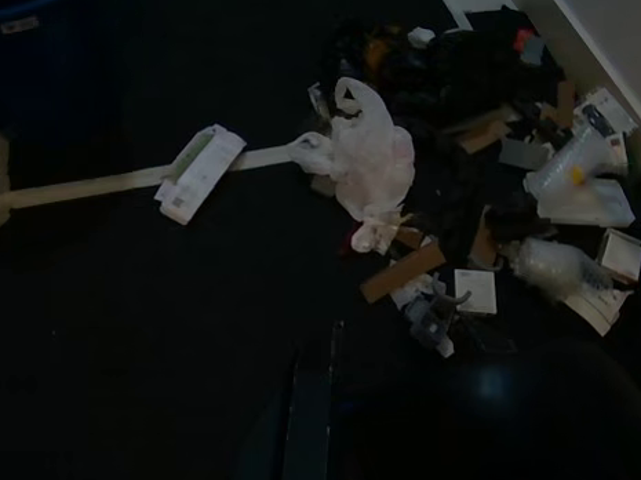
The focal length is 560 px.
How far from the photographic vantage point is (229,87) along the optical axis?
36.19 inches

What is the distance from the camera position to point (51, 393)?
0.66 metres

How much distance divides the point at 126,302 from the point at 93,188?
0.19m

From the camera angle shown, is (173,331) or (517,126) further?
(517,126)

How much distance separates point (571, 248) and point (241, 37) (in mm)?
639

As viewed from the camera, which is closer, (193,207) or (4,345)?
(4,345)

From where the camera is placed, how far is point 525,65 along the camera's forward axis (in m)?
0.98

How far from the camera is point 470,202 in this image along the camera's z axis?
0.81m

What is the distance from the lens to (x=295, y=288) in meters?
0.74

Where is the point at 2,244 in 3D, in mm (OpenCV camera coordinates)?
(-410, 7, 755)

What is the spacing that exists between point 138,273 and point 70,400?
0.17 meters

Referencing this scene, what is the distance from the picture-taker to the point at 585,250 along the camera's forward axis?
0.79m

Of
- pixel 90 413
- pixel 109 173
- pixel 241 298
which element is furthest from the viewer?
pixel 109 173

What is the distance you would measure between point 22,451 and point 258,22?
2.453 ft

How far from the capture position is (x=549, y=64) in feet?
3.29

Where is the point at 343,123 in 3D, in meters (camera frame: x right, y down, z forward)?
(0.034, -0.163, 0.795)

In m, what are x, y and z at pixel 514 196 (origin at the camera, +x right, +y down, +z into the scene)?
(0.269, -0.060, 0.763)

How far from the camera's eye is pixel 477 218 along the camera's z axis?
2.635 ft

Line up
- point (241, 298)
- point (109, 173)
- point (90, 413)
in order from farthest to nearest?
point (109, 173) > point (241, 298) > point (90, 413)

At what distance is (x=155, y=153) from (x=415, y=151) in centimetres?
38.7

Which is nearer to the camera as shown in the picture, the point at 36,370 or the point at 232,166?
the point at 36,370

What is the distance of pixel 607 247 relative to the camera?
30.61 inches

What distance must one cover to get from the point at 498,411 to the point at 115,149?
84.4 cm
